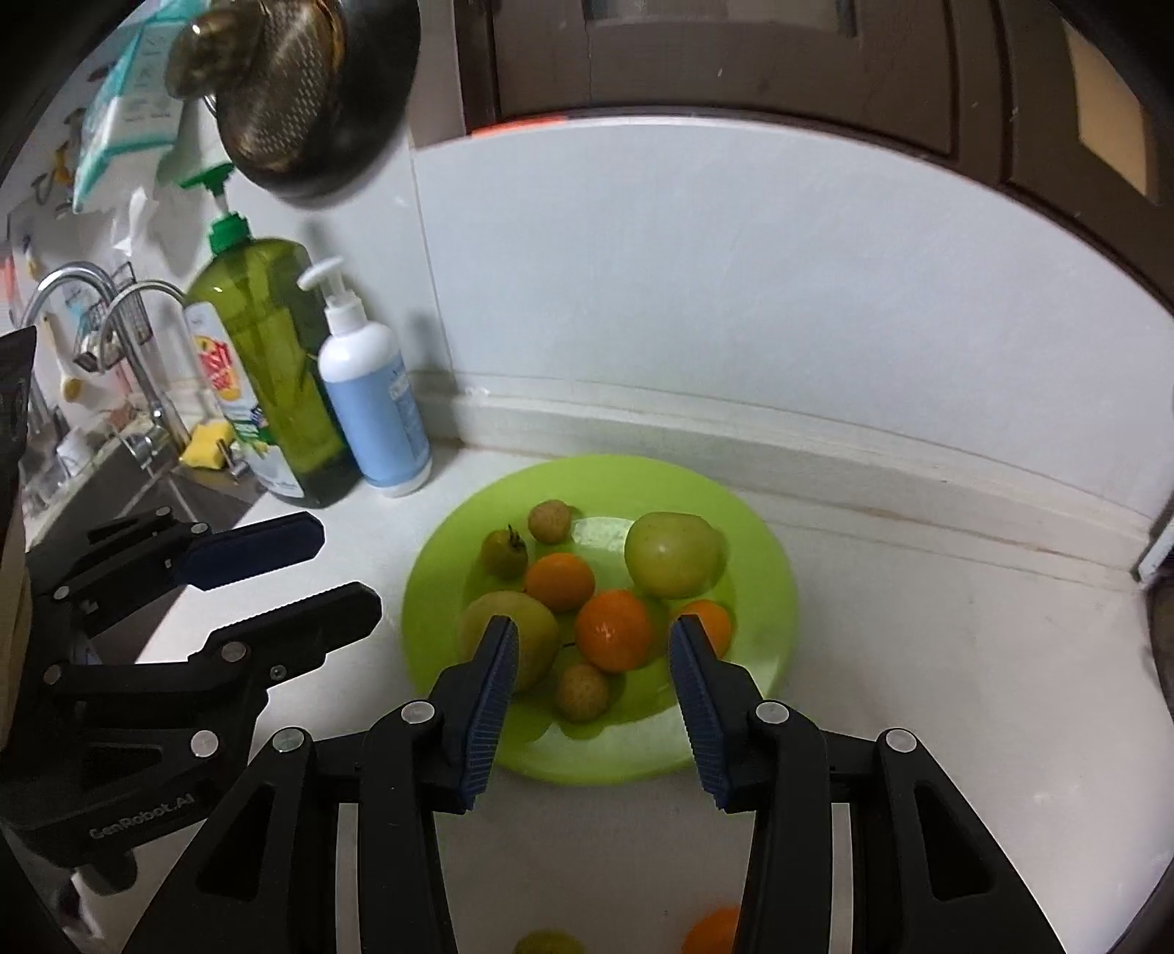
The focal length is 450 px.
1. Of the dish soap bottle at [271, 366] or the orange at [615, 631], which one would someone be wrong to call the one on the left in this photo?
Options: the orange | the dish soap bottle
the orange
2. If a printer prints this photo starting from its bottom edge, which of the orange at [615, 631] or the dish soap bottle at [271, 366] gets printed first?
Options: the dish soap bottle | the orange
the orange
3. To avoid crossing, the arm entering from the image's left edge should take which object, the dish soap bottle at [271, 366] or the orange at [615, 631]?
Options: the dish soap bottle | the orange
the dish soap bottle
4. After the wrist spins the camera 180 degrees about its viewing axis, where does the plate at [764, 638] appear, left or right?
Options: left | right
left
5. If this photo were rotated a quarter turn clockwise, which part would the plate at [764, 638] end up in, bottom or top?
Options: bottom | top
bottom
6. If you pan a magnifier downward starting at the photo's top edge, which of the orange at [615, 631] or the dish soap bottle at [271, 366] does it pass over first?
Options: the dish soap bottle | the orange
the dish soap bottle
